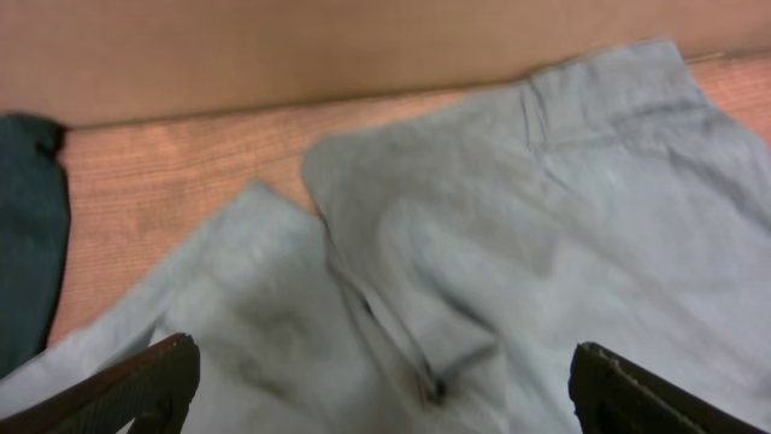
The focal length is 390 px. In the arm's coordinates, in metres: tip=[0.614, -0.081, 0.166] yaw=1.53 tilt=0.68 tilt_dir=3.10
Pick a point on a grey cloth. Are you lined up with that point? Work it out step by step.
Grey cloth: at (547, 215)
Going straight down, the gripper lands at: (384, 324)
Error right in the image ≈ 0.112 m
Error up in the image ≈ 0.075 m
Image right, in the arm's axes = (cos(yaw), sin(yaw)) = (cos(1.53), sin(1.53)) = (0.041, 0.999)
Image up, in the arm's axes = (-sin(yaw), cos(yaw)) = (-0.999, 0.041)
Move = error right * image right + error up * image up = 0.112 * (0.041, 0.999) + 0.075 * (-0.999, 0.041) = (-0.070, 0.115) m
Target = tip + move = (0.614, -0.081) + (-0.070, 0.115) = (0.544, 0.034) m
Length of the move = sqrt((-0.070)^2 + 0.115^2) = 0.135 m
Lined up (within 0.02 m)? 0.135 >= 0.02, so no
